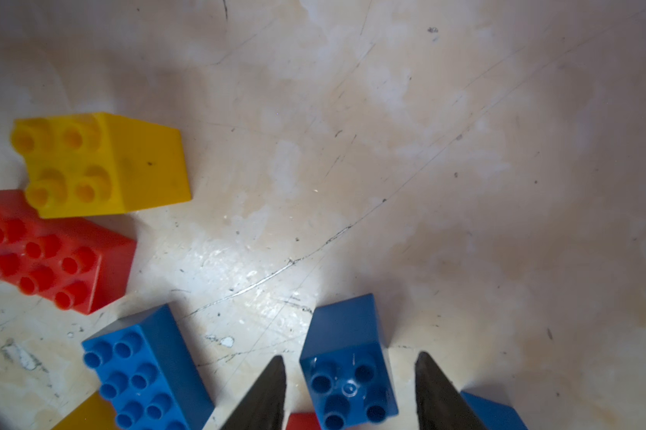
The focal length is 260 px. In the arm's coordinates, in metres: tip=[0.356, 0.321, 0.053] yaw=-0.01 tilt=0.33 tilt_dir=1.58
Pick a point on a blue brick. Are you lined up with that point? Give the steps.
Blue brick: pixel (138, 356)
Spot straight below the gripper: (347, 371)
Gap right in the picture ≈ -0.099 m
Gap up in the picture ≈ -0.011 m (measured in the arm's xy plane; from this camera angle, the point appears above the landing spot)
Picture right, in the arm's axes = (cos(yaw), sin(yaw)) = (cos(-0.01), sin(-0.01)) = (1.000, -0.010)
Picture up, in the arm's axes = (-sin(yaw), cos(yaw)) = (0.010, 1.000)
Move = gap right * picture right + gap up * picture up = -0.099 * (1.000, -0.010) + (-0.011) * (0.010, 1.000) = (-0.099, -0.010) m
New position = tip + move = (0.356, 0.321) + (-0.099, -0.010) = (0.257, 0.311) m
Length of the move = sqrt((-0.099)^2 + (-0.010)^2) = 0.100 m
Lined up (within 0.02 m)? 0.100 >= 0.02, so no
